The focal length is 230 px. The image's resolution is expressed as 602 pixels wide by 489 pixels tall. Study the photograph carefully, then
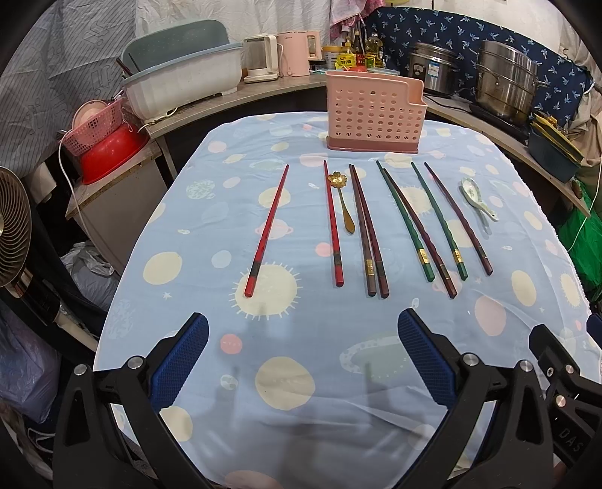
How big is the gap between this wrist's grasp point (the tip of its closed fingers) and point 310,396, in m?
0.09

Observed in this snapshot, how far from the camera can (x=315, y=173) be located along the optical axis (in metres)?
0.36

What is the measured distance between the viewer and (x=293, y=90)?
0.66 metres

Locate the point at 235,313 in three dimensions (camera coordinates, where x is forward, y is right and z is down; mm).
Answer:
(208, -62, 66)

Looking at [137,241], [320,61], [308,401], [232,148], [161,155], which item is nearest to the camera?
[308,401]

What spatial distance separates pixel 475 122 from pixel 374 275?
0.79m

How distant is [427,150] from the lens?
1.306ft

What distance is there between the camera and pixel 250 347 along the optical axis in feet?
0.61

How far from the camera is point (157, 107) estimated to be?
0.51m

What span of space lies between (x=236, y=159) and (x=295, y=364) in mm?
371

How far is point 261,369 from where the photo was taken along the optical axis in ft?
0.56

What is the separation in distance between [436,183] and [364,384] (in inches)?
12.75

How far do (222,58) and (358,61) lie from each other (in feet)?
2.78

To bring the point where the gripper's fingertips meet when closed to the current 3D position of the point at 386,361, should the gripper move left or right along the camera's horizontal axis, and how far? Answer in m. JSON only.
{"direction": "right", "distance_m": 0.073}

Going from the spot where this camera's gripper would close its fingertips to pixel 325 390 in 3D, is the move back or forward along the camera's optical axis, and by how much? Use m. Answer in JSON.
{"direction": "forward", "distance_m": 0.027}

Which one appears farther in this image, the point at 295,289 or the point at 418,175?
the point at 418,175

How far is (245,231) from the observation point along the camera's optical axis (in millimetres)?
282

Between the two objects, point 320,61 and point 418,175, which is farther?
point 320,61

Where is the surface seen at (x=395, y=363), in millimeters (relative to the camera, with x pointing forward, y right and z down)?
(166, 80, 101)

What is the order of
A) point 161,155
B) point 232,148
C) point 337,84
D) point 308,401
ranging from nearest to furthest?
point 308,401 < point 337,84 < point 232,148 < point 161,155

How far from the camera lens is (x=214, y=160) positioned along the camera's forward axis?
1.367 ft

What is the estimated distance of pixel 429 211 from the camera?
0.946 ft

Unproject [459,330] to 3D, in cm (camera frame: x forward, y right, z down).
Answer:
(17.5, 15.3, 8.3)

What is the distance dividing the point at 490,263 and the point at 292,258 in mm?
251

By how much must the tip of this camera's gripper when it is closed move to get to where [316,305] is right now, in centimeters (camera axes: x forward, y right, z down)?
(8.1, 1.4, 2.3)

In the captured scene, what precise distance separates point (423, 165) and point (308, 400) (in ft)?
1.32

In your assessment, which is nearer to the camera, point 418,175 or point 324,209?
point 324,209
